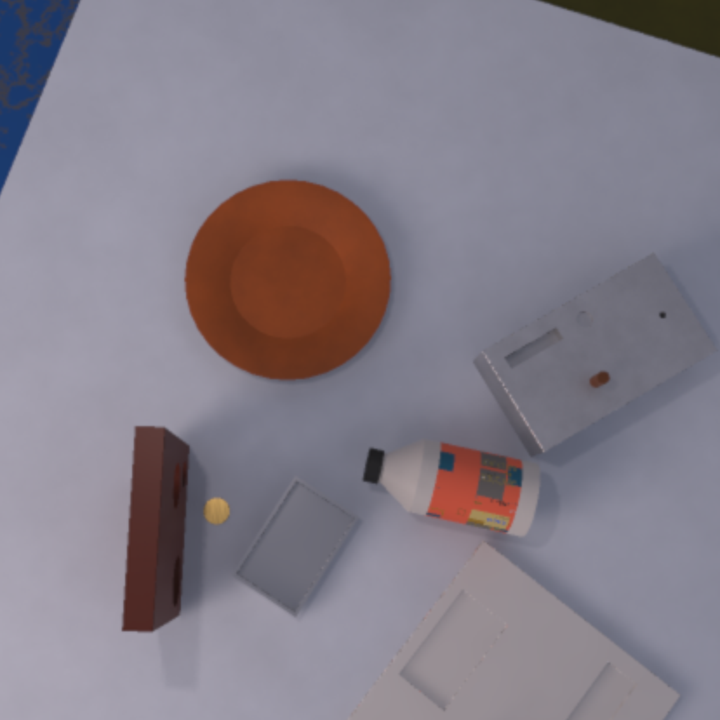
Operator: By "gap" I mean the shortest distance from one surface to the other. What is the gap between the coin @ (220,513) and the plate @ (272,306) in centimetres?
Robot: 11.5
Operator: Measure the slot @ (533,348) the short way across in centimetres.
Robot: 1.2
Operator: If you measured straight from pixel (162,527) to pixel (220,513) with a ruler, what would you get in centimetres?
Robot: 13.6
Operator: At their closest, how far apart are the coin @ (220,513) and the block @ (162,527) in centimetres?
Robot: 1.6
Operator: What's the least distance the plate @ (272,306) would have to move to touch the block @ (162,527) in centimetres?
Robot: 8.2
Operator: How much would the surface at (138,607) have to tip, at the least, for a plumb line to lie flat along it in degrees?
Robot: 90
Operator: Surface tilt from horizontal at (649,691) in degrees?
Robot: 0
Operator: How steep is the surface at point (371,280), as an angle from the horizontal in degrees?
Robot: 13
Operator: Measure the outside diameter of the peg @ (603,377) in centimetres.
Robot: 1.1
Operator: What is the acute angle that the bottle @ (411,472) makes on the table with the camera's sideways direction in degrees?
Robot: 12
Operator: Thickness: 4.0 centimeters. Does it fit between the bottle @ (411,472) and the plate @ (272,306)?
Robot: Yep
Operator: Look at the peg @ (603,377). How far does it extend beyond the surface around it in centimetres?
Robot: 2.2
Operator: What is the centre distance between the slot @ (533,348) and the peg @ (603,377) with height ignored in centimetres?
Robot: 6.0
